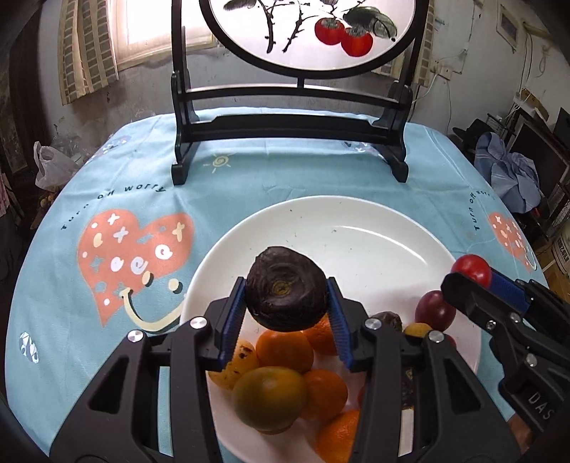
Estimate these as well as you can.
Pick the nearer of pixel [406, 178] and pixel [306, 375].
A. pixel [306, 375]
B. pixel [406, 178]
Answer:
A. pixel [306, 375]
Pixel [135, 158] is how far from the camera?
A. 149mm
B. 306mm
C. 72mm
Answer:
B. 306mm
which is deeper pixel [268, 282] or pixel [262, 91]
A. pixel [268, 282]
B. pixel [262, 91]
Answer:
B. pixel [262, 91]
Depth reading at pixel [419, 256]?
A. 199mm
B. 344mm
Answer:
A. 199mm
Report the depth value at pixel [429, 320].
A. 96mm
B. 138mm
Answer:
B. 138mm
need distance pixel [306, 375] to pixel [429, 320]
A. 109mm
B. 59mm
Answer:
A. 109mm
